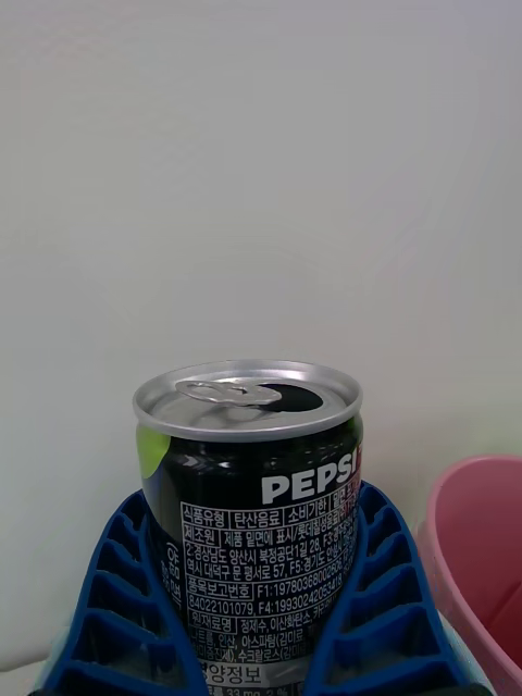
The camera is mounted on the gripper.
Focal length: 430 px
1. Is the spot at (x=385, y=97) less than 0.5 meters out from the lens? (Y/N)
Y
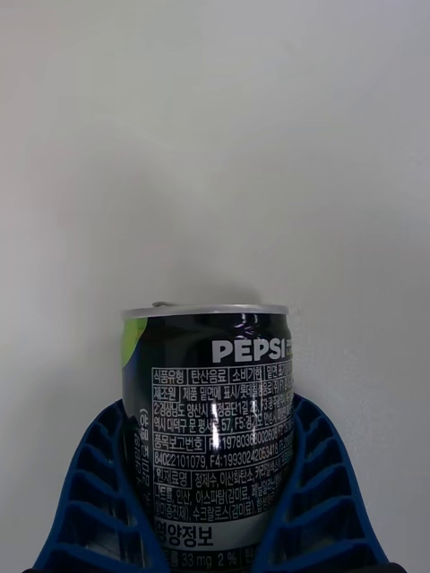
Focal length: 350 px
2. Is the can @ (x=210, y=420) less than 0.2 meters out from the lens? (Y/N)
Y
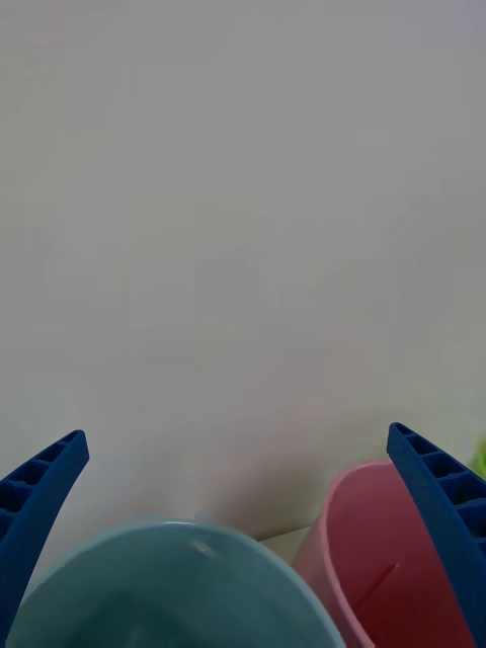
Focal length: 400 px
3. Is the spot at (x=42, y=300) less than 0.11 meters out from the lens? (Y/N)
N
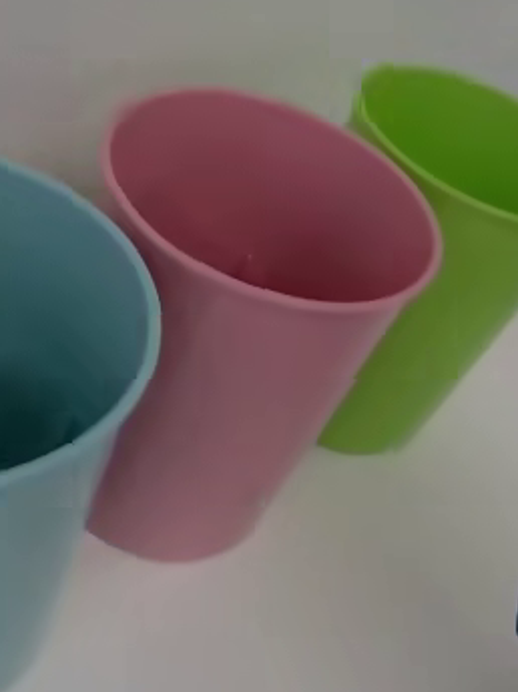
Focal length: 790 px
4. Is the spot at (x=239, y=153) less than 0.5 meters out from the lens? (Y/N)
Y
